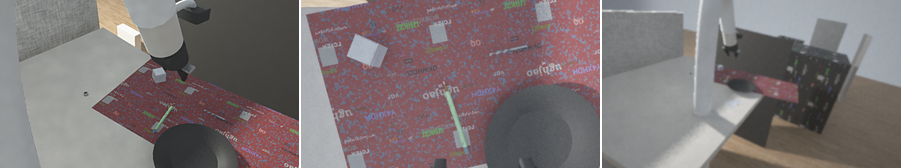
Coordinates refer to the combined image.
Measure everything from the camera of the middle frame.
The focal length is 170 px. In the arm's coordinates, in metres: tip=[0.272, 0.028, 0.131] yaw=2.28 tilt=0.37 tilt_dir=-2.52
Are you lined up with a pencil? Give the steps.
Pencil: at (456, 120)
Going straight down, the gripper lands at: (469, 116)
Error right in the picture ≈ -0.019 m
Error up in the picture ≈ -0.004 m
Picture right, in the arm's axes = (cos(yaw), sin(yaw)) = (cos(2.28), sin(2.28)) = (-0.651, 0.759)
Picture up, in the arm's axes = (-sin(yaw), cos(yaw)) = (-0.759, -0.651)
Move = error right · picture right + error up · picture up = -0.019 · (-0.651, 0.759) + (-0.004) · (-0.759, -0.651) = (0.015, -0.012) m
Goal = tip + move = (0.272, 0.028) + (0.015, -0.012) = (0.287, 0.016) m
Length of the move = √(0.015² + (-0.012)²) = 0.019 m
Lined up (within 0.02 m)? 0.019 < 0.02, so yes
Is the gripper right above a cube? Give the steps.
Cube: at (367, 51)
Going straight down, the gripper lands at: (469, 116)
Error right in the picture ≈ -0.130 m
Error up in the picture ≈ 0.090 m
Picture right, in the arm's axes = (cos(yaw), sin(yaw)) = (cos(2.28), sin(2.28)) = (-0.651, 0.759)
Picture up, in the arm's axes = (-sin(yaw), cos(yaw)) = (-0.759, -0.651)
Move = error right · picture right + error up · picture up = -0.130 · (-0.651, 0.759) + 0.090 · (-0.759, -0.651) = (0.016, -0.157) m
Goal = tip + move = (0.272, 0.028) + (0.016, -0.157) = (0.288, -0.129) m
Length of the move = √(0.016² + (-0.157)²) = 0.158 m
Lined up (within 0.02 m)? 0.158 ≥ 0.02, so no
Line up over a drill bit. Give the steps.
Drill bit: at (510, 49)
Going straight down, the gripper lands at: (469, 116)
Error right in the picture ≈ 0.060 m
Error up in the picture ≈ 0.099 m
Picture right, in the arm's axes = (cos(yaw), sin(yaw)) = (cos(2.28), sin(2.28)) = (-0.651, 0.759)
Picture up, in the arm's axes = (-sin(yaw), cos(yaw)) = (-0.759, -0.651)
Move = error right · picture right + error up · picture up = 0.060 · (-0.651, 0.759) + 0.099 · (-0.759, -0.651) = (-0.114, -0.019) m
Goal = tip + move = (0.272, 0.028) + (-0.114, -0.019) = (0.158, 0.009) m
Length of the move = √((-0.114)² + (-0.019)²) = 0.116 m
Lined up before the move (within 0.02 m)? 0.116 ≥ 0.02, so no
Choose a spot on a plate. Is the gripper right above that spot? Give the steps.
Plate: at (545, 138)
Going straight down, the gripper lands at: (469, 116)
Error right in the picture ≈ 0.115 m
Error up in the picture ≈ -0.034 m
Picture right, in the arm's axes = (cos(yaw), sin(yaw)) = (cos(2.28), sin(2.28)) = (-0.651, 0.759)
Picture up, in the arm's axes = (-sin(yaw), cos(yaw)) = (-0.759, -0.651)
Move = error right · picture right + error up · picture up = 0.115 · (-0.651, 0.759) + (-0.034) · (-0.759, -0.651) = (-0.049, 0.109) m
Goal = tip + move = (0.272, 0.028) + (-0.049, 0.109) = (0.223, 0.137) m
Length of the move = √((-0.049)² + 0.109²) = 0.120 m
Lined up (within 0.02 m)? 0.120 ≥ 0.02, so no
